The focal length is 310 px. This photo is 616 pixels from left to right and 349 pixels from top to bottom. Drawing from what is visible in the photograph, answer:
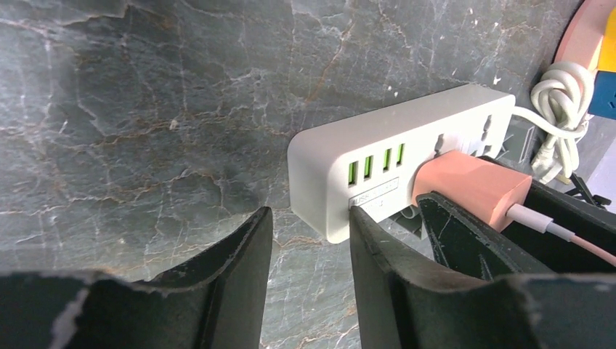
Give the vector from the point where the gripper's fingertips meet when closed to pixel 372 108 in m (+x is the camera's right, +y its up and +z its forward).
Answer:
(0.035, 0.055, 0.024)

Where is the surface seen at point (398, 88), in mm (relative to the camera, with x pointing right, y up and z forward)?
(49, 50, 179)

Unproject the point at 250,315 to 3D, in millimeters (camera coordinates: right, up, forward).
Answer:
(-18, -41, 92)

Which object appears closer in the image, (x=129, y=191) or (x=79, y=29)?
(x=79, y=29)

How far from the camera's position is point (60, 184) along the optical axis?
10.1 cm

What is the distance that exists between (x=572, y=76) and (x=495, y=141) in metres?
0.120

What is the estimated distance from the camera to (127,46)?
9.7cm

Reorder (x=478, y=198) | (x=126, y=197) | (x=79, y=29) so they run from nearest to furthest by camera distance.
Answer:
(x=79, y=29)
(x=126, y=197)
(x=478, y=198)

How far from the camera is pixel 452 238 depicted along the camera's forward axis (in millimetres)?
151

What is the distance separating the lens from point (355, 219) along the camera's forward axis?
0.126 m

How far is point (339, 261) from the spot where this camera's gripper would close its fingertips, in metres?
0.079

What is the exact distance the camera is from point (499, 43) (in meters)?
0.225

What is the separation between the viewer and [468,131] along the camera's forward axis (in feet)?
0.601

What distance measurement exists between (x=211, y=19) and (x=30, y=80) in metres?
0.056

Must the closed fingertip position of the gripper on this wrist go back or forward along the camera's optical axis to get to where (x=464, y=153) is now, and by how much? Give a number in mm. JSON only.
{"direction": "forward", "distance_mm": 42}

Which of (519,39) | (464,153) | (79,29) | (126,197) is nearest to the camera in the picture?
(79,29)

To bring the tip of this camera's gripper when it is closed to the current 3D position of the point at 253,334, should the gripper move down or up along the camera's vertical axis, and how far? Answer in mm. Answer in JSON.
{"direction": "down", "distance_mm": 30}

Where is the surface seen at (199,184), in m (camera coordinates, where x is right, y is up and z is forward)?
(-0.047, -0.004, 0.130)

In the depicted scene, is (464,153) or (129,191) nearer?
(129,191)

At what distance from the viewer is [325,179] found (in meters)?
0.131

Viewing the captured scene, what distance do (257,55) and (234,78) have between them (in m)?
0.013

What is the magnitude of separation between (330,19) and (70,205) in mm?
122

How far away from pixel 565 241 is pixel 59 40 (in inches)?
8.66

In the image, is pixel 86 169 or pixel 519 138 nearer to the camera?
pixel 86 169

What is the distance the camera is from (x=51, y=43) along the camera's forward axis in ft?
0.283

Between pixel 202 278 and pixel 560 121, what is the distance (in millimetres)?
340

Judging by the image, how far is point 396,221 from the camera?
9.13 inches
